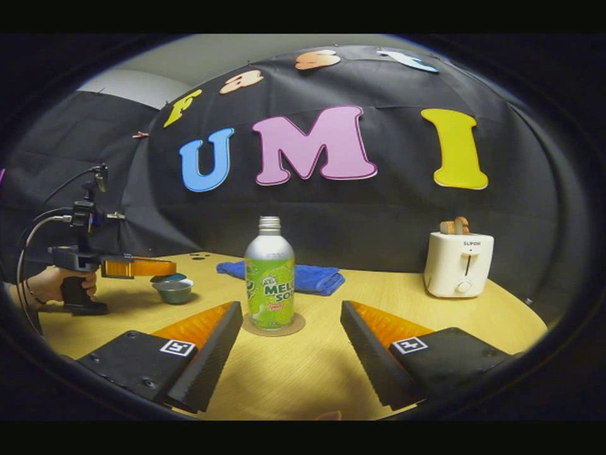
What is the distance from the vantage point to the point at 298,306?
36.6 cm

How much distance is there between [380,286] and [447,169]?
419mm

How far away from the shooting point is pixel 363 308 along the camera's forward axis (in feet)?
0.442

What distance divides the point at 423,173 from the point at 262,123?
57.9cm

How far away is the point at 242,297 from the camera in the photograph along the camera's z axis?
417 millimetres

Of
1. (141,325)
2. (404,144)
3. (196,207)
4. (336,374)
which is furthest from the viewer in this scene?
(196,207)

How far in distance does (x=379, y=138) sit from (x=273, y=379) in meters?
0.654

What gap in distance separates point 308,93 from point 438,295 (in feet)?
2.553

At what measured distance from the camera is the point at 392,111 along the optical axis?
0.476 meters

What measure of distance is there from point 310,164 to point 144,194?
44.27 inches

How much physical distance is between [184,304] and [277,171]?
53.4 cm

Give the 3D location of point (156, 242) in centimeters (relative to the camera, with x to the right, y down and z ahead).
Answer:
(-88.7, 10.2, 99.0)

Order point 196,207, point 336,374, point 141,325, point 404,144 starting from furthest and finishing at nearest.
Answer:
point 196,207 > point 404,144 > point 141,325 > point 336,374

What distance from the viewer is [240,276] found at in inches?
21.58

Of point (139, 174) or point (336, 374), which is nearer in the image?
point (336, 374)

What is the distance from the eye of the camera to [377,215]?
22.05 inches

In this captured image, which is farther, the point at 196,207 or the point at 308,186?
the point at 196,207

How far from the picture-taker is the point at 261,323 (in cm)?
26.6

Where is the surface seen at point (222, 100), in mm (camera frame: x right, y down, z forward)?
(-363, -687, 713)

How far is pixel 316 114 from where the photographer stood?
570 millimetres

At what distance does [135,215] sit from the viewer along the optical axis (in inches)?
40.14

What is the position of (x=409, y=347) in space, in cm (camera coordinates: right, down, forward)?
(5.2, 6.3, 6.9)
